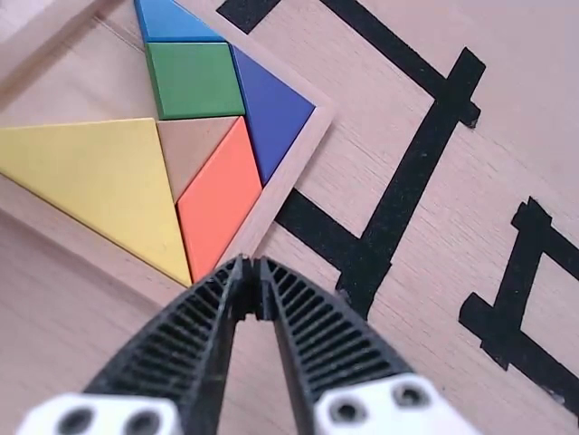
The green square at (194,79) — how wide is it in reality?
About 3.6 cm
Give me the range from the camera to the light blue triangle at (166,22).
About 18.0 cm
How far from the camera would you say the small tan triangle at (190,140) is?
About 16.7 cm
